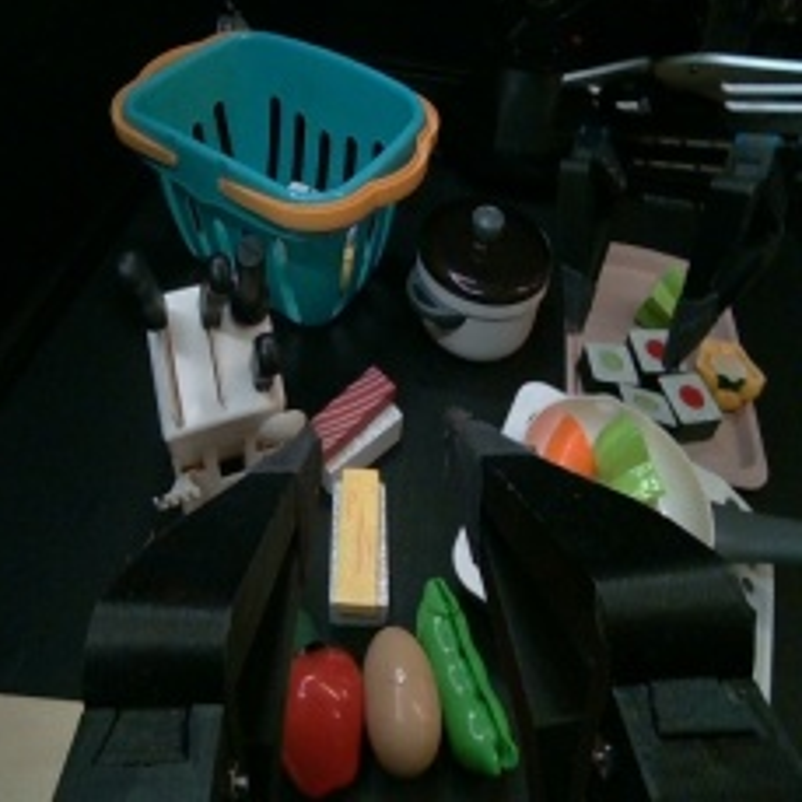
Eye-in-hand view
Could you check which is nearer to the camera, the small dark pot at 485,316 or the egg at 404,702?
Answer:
Going with the egg.
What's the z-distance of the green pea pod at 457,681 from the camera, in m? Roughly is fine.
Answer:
The camera is 0.31 metres from the green pea pod at 457,681.
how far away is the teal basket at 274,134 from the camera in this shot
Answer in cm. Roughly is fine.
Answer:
That's 62 centimetres.
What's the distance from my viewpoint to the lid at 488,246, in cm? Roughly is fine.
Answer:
I'd say 48 centimetres.
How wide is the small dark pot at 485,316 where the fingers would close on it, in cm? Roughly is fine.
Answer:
11 centimetres, roughly.
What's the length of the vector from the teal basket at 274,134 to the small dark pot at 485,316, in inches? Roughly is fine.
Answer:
Approximately 12 inches.
